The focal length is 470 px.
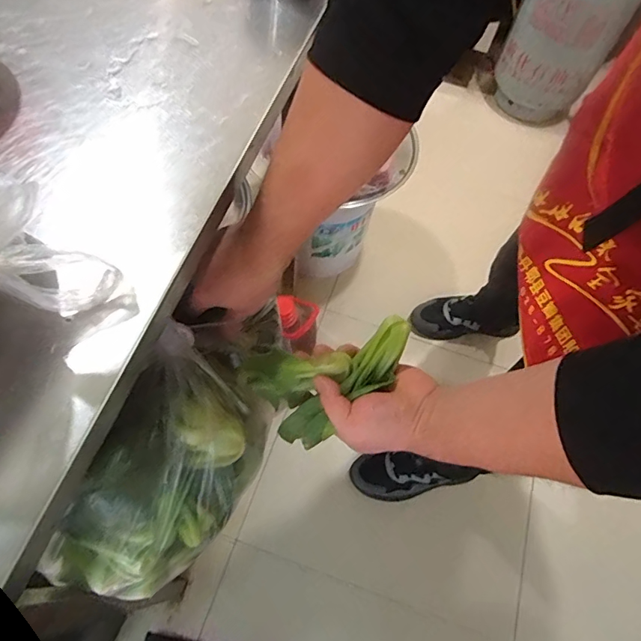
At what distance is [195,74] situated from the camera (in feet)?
1.581

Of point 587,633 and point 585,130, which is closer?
point 585,130

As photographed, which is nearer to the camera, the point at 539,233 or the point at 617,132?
the point at 617,132

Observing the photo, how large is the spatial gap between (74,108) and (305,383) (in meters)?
0.346

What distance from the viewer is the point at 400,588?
1.012m

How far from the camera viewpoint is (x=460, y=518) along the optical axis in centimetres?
107.9

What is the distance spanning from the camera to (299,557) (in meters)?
1.033

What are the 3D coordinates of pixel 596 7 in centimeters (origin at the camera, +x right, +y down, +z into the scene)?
(88.0, -99.7, 151.1)

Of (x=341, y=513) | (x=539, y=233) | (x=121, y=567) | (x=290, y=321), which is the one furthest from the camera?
(x=341, y=513)

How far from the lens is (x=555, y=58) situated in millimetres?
1604

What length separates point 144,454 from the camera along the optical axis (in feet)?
1.455

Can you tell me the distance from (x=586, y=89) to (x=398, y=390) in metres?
1.779

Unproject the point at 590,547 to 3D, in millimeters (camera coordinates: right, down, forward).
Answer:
(605, 508, 1061)

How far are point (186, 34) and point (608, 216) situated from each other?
454 mm

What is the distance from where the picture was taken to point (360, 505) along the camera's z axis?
43.12 inches

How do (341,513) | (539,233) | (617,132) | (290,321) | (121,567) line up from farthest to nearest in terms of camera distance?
(341,513) > (290,321) > (539,233) > (121,567) > (617,132)

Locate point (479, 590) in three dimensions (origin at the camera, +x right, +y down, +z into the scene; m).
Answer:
(0.339, 0.575, 1.008)

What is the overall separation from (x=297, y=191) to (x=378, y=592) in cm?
92.2

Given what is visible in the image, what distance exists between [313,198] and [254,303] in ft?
0.484

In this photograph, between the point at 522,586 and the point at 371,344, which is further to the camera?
the point at 522,586

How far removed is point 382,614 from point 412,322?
0.691 metres

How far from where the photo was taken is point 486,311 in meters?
1.195

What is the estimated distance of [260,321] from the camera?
1.983 ft
